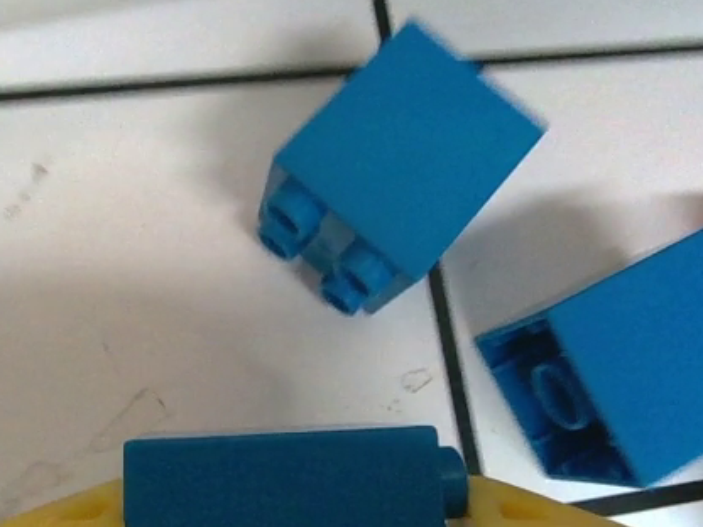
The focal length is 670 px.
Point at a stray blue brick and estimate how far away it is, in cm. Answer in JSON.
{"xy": [381, 181], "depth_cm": 11.1}
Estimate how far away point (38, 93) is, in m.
0.14
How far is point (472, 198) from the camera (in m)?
0.11
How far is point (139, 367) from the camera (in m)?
0.13
